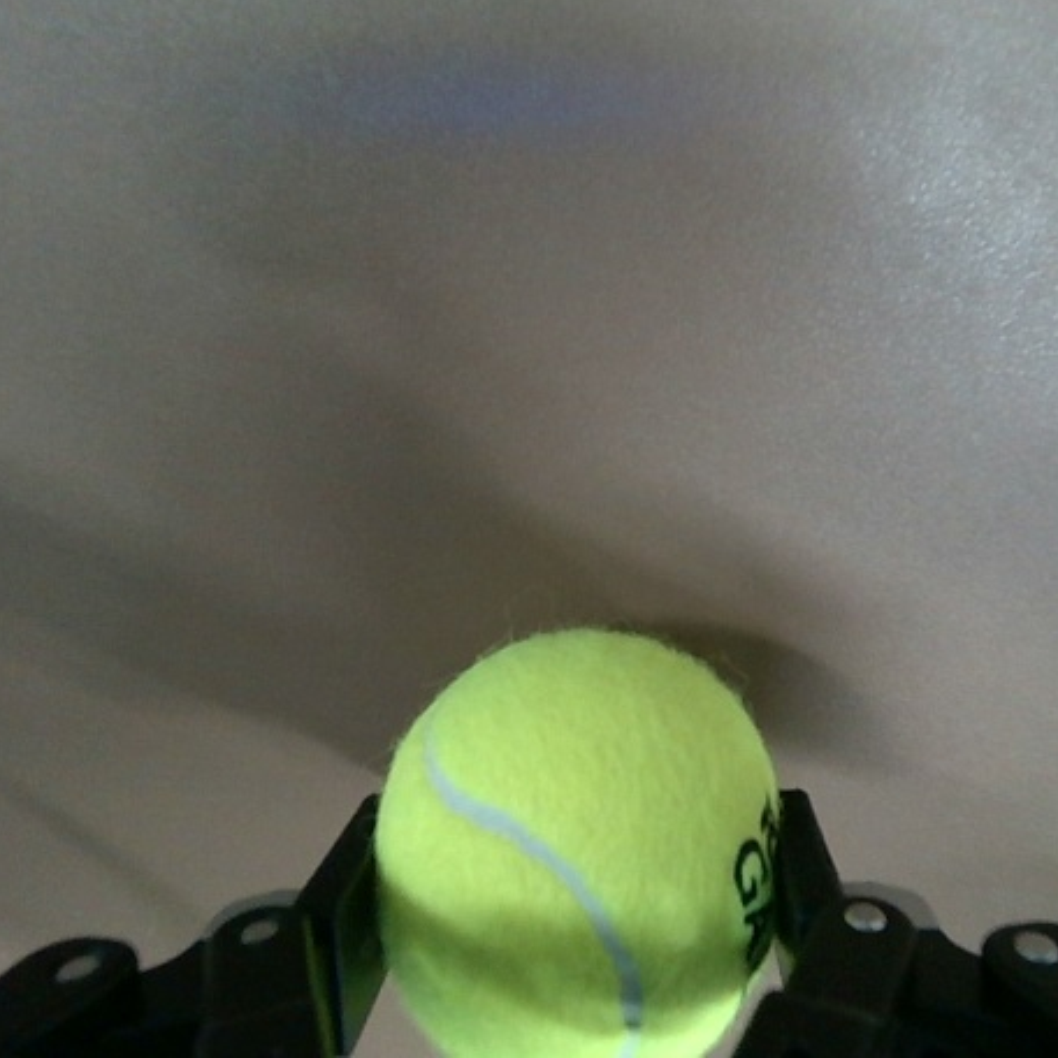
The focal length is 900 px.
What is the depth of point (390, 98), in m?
0.136
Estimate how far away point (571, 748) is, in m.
0.121
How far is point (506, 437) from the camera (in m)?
0.155
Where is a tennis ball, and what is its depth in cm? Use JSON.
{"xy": [581, 803], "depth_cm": 11.7}
